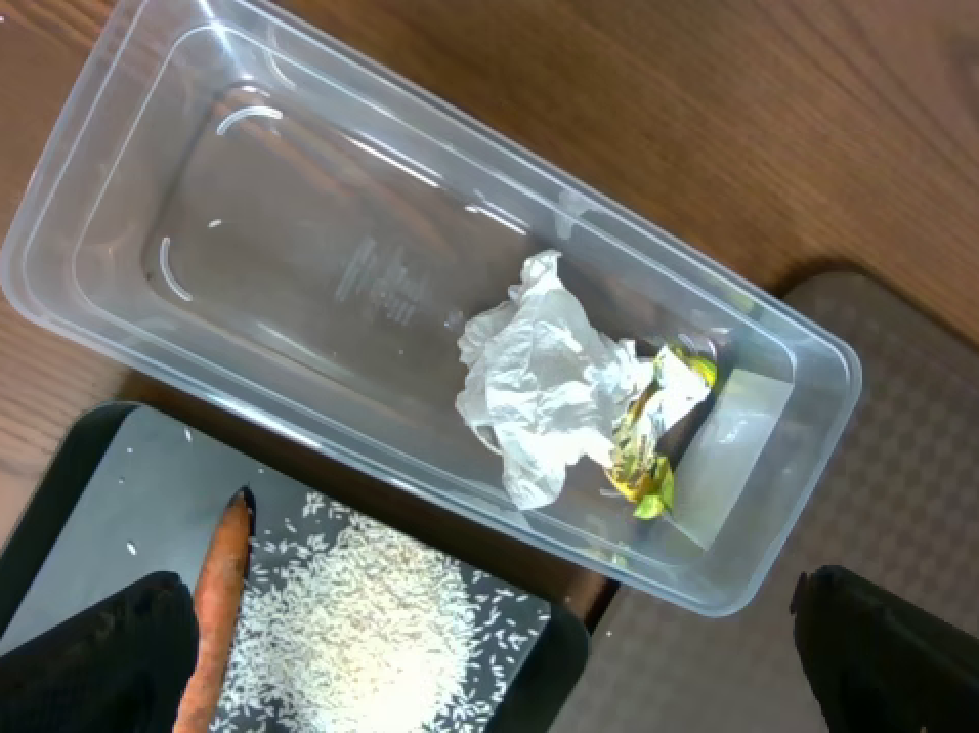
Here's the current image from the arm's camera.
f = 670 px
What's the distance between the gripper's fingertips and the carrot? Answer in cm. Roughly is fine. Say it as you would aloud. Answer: Twenty-seven centimetres
